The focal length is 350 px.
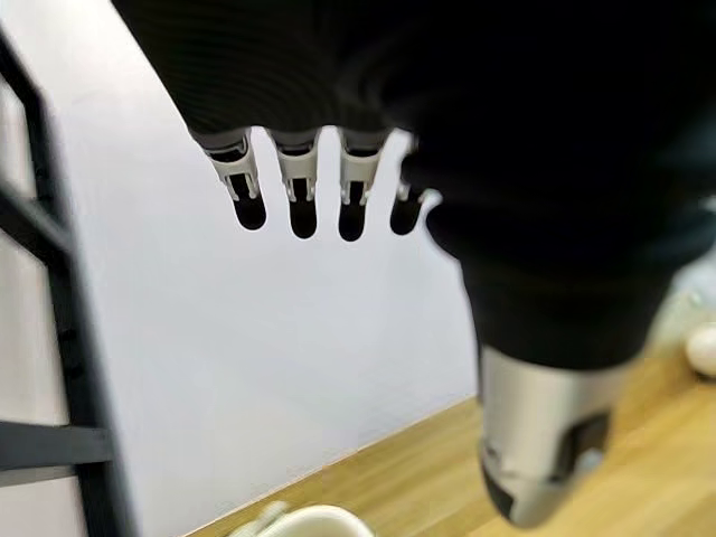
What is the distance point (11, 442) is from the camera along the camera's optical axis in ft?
0.556

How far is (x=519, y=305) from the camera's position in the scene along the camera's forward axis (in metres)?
0.061

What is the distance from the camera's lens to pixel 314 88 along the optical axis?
0.066 metres

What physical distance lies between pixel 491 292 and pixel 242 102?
0.063 m

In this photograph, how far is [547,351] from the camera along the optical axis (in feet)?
0.208

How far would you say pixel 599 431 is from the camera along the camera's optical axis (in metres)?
0.074

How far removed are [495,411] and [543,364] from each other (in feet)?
0.065

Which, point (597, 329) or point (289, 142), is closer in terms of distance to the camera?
point (597, 329)

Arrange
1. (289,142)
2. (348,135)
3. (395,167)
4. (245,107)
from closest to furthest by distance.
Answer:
(245,107)
(348,135)
(289,142)
(395,167)

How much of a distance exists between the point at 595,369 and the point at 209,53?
0.089m

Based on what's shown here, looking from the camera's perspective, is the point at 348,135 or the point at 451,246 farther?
the point at 348,135

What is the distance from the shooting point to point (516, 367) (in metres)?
0.069

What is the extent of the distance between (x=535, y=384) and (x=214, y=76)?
86 millimetres

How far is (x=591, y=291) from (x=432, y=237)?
0.030m

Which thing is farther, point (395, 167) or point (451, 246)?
point (395, 167)

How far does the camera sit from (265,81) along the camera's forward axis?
0.217ft

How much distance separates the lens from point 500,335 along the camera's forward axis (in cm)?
6.8

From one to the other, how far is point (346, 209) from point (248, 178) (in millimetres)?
46

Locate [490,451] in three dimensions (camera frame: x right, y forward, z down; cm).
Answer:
(3.1, 8.7, 4.0)

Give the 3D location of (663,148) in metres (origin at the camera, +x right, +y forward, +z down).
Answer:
(0.038, 0.044, -0.018)

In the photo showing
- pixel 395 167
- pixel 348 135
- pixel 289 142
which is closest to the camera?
pixel 348 135

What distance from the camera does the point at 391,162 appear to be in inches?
17.83

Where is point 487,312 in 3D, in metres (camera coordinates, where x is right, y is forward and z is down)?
(0.023, 0.067, 0.004)
